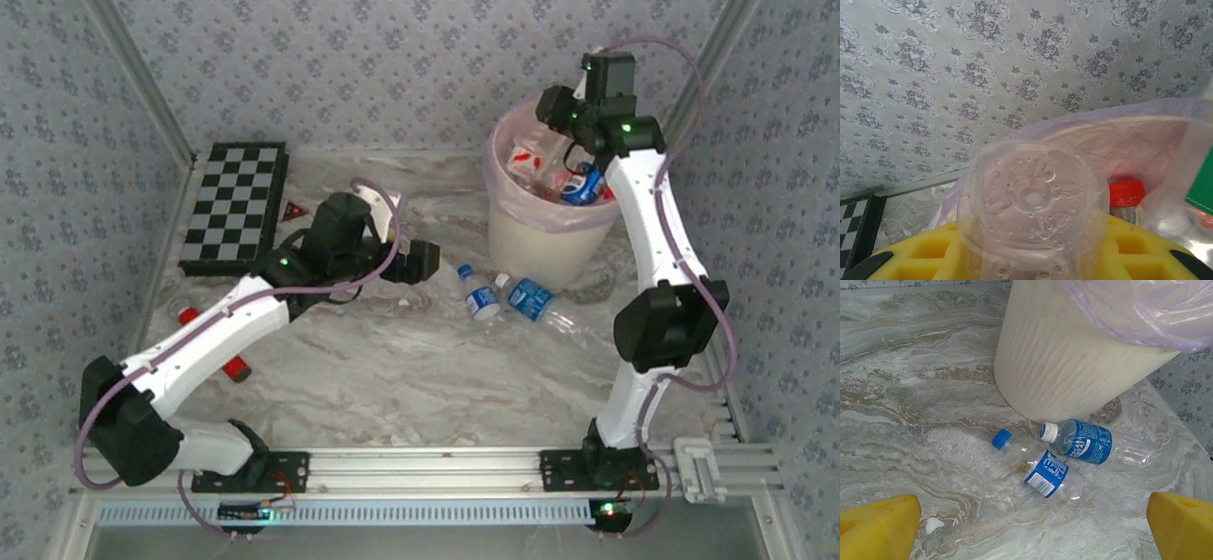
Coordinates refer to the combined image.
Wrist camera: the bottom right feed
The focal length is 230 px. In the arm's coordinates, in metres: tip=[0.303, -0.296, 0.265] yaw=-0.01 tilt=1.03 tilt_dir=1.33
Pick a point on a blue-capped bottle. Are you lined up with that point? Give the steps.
Blue-capped bottle: at (1038, 469)
Where the gripper would land, going straight down: (963, 540)
Gap right in the picture ≈ 0.081 m
Gap up in the picture ≈ 0.085 m
Picture right, in the arm's axes = (cos(yaw), sin(yaw)) = (cos(-0.01), sin(-0.01)) = (1.000, -0.010)
Picture up, in the arm's axes = (-sin(yaw), cos(yaw)) = (0.010, 1.000)
Move = gap right * picture right + gap up * picture up = 0.081 * (1.000, -0.010) + 0.085 * (0.010, 1.000) = (0.082, 0.084) m
New position = tip + move = (0.303, -0.296) + (0.082, 0.084) = (0.385, -0.212) m
Length of the move = sqrt(0.082^2 + 0.084^2) = 0.117 m
Lined up (within 0.02 m)? 0.117 >= 0.02, so no
